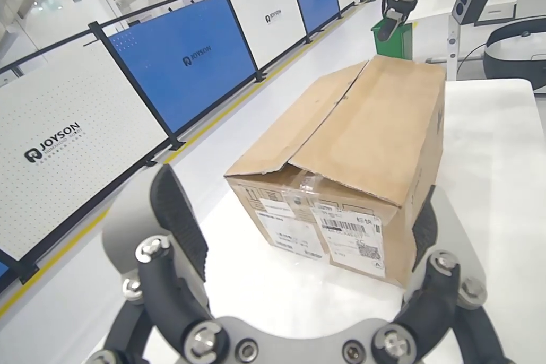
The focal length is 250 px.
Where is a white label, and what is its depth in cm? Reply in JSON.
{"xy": [352, 234], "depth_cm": 28.6}
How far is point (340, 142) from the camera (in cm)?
29.3
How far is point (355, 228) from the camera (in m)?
0.276
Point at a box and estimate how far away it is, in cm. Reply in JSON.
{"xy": [354, 185], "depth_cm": 24.2}
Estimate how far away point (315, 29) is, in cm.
408.6
